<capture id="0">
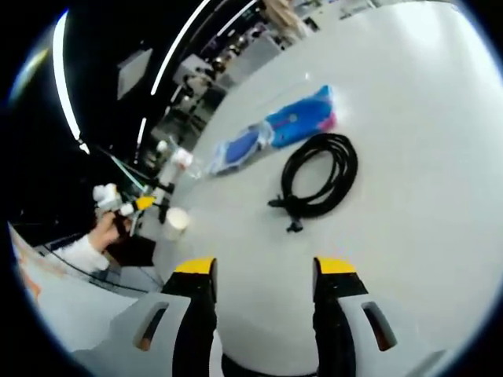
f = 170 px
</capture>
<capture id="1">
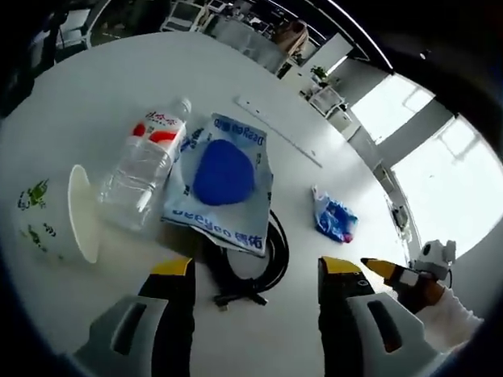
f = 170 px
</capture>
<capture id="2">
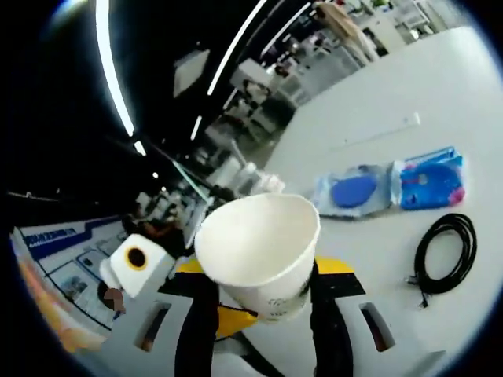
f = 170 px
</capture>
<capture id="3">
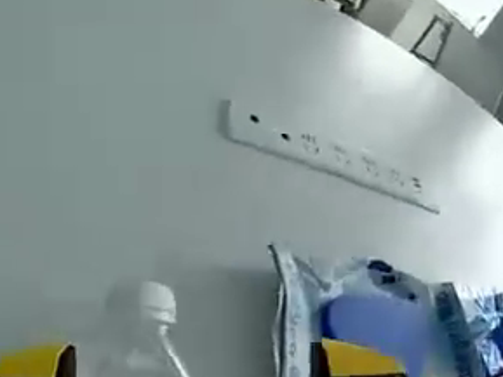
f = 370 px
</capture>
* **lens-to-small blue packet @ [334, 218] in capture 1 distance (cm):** 31.9
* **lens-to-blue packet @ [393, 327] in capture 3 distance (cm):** 24.6
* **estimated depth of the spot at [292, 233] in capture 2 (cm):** 8.0
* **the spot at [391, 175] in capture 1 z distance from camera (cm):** 199.9
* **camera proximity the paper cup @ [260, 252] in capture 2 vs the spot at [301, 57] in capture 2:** paper cup @ [260, 252] in capture 2
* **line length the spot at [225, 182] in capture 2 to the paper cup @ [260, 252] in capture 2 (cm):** 212.2
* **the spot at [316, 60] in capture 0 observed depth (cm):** 36.9
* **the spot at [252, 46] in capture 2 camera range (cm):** 276.8
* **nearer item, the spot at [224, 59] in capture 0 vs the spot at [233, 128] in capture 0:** spot at [233, 128] in capture 0
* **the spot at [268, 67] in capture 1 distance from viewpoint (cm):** 81.4
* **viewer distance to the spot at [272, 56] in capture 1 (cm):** 77.8
